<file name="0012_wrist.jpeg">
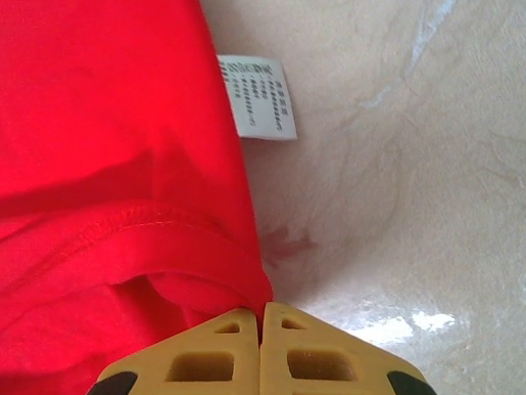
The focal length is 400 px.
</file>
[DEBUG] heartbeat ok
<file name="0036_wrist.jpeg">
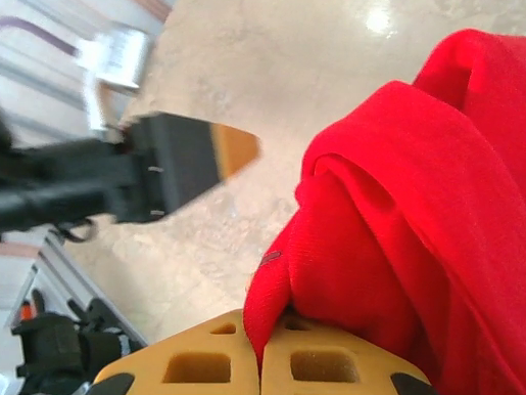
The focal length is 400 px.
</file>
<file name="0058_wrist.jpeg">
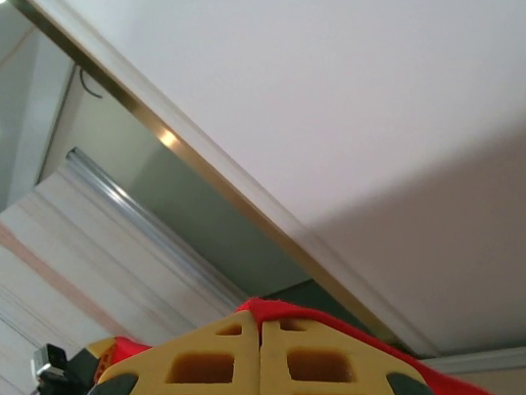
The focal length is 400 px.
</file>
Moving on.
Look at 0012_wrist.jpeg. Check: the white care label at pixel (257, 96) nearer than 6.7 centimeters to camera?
No
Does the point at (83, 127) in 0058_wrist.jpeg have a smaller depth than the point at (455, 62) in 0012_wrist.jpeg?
No
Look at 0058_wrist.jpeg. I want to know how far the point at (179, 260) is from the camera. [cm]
106.0 centimeters
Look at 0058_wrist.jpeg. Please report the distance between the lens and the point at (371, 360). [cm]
6.9 centimeters
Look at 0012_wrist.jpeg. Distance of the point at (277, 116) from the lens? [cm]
14.3 centimeters
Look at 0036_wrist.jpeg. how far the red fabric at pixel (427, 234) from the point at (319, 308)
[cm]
2.5 centimeters
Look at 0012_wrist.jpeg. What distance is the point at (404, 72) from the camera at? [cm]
13.1 centimeters
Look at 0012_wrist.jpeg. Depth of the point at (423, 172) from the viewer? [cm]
13.3 centimeters
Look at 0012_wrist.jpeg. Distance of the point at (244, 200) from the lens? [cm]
14.3 centimeters
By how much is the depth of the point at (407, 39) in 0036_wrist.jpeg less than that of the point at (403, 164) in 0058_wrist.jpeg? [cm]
26.5 centimeters
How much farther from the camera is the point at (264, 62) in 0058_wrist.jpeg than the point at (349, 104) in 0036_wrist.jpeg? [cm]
21.8 centimeters
